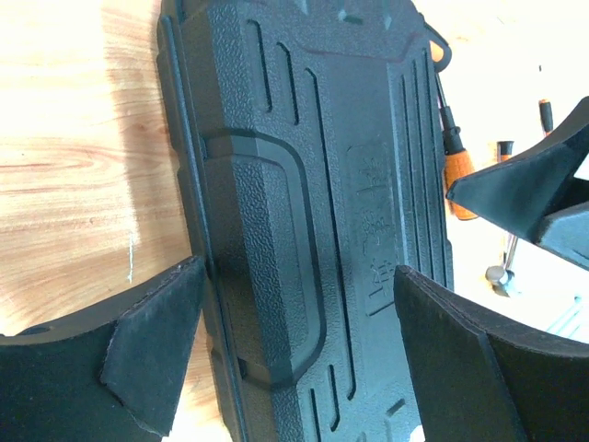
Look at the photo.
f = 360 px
(1) What's the distance from my viewpoint to point (542, 242)?
[A] 14.4 cm
[B] 7.9 cm
[C] 2.4 cm
[D] 4.3 cm
Solution: [A]
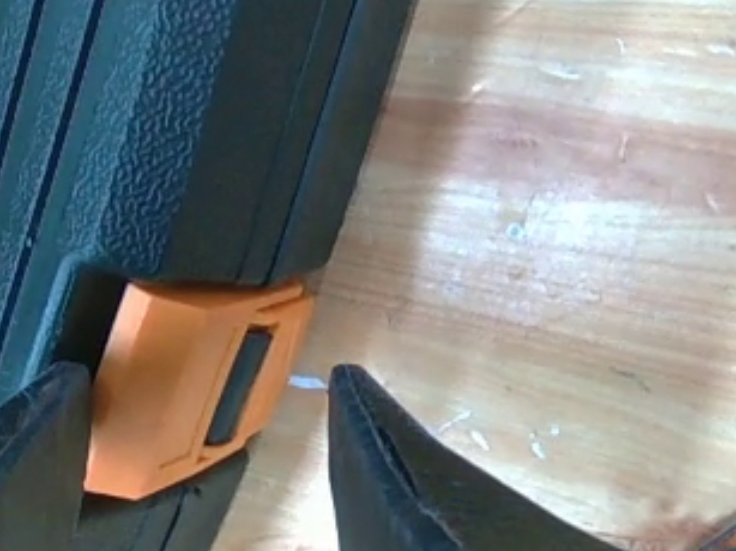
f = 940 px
(2) What's the distance from my viewpoint to point (662, 365)?
[A] 16.6 cm
[B] 9.4 cm
Solution: [A]
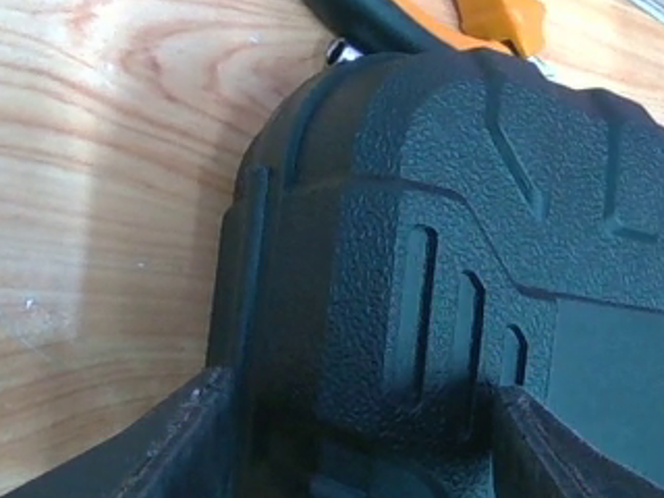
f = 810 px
(3) What's the distance from my viewpoint to point (617, 432)?
[A] 16.5 cm
[B] 25.9 cm
Solution: [A]
